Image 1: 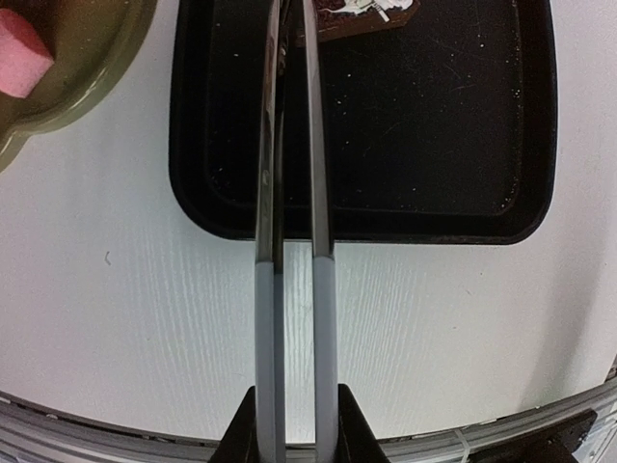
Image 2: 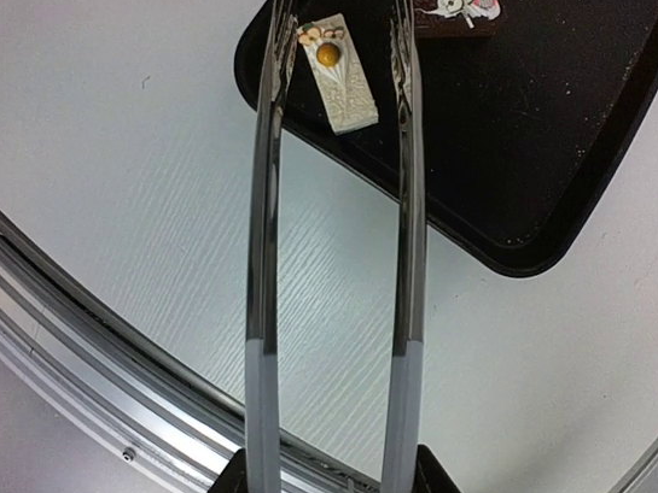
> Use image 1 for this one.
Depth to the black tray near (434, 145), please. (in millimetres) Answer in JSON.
{"estimate_mm": 192}
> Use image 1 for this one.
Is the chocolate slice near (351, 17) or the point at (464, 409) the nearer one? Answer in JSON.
{"estimate": "chocolate slice near (351, 17)"}
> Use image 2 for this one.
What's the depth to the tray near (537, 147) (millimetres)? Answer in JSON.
{"estimate_mm": 246}
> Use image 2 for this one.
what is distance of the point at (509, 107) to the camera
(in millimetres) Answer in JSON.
{"estimate_mm": 243}
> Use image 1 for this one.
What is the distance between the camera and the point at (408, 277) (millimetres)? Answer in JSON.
{"estimate_mm": 211}
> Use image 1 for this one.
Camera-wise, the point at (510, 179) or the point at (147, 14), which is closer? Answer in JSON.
{"estimate": "point at (147, 14)"}
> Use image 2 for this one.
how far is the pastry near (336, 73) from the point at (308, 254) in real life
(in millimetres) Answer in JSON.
{"estimate_mm": 116}
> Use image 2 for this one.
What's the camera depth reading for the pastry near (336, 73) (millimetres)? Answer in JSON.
{"estimate_mm": 213}
